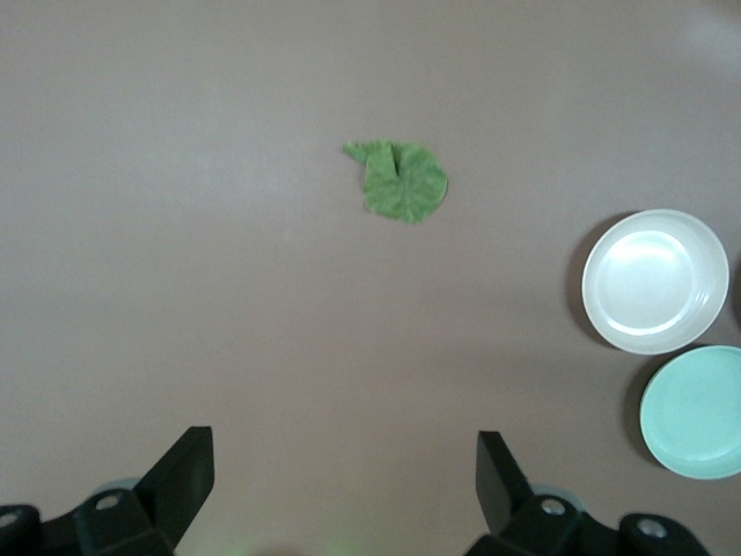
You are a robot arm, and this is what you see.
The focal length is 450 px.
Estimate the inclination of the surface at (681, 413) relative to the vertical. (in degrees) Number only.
89
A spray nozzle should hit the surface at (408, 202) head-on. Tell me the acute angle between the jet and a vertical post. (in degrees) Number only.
6
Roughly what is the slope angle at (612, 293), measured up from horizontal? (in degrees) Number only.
1
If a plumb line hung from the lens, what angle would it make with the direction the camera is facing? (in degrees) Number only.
7
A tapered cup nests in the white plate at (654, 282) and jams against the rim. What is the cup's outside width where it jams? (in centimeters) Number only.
18
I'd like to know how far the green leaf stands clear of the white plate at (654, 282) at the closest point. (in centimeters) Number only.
22
